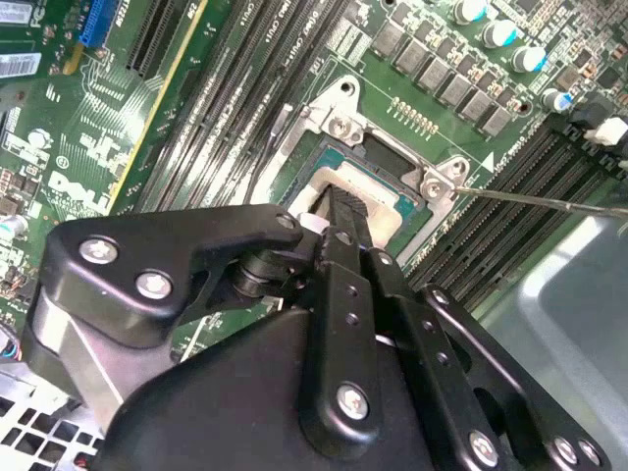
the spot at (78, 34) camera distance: 13.2 centimetres
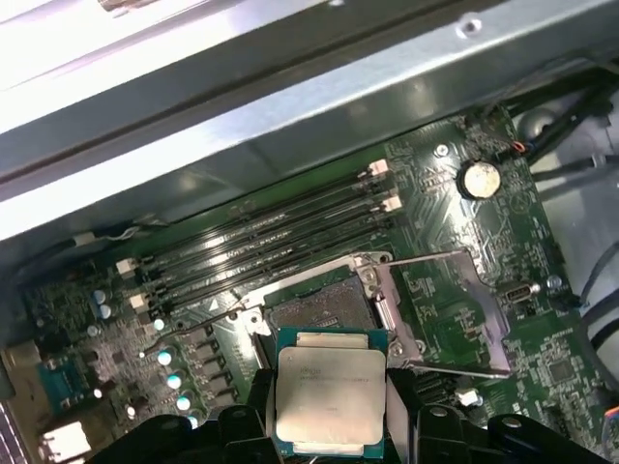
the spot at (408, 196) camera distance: 22.2 centimetres
